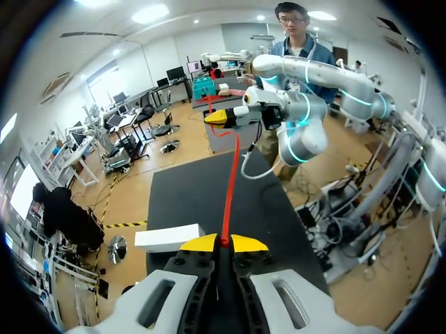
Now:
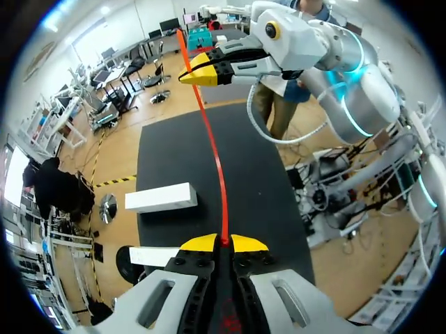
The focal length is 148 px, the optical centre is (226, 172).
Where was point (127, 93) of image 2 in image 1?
[139, 141]
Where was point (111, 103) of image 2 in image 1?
[123, 148]
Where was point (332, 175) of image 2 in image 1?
[342, 205]
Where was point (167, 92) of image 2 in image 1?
[177, 142]
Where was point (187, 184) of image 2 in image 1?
[196, 224]
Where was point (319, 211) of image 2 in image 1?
[334, 244]
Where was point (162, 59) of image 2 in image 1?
[170, 108]
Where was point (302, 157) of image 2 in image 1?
[311, 195]
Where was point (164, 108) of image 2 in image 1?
[174, 157]
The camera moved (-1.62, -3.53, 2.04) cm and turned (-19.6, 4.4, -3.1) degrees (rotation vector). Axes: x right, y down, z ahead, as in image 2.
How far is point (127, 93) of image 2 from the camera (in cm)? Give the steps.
In image 1: (139, 141)
Lens distortion: too large to triangulate
Estimated depth ≈ 214.4 cm
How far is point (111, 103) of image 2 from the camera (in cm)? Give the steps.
In image 1: (123, 148)
Lens distortion: too large to triangulate
Estimated depth ≈ 171.5 cm
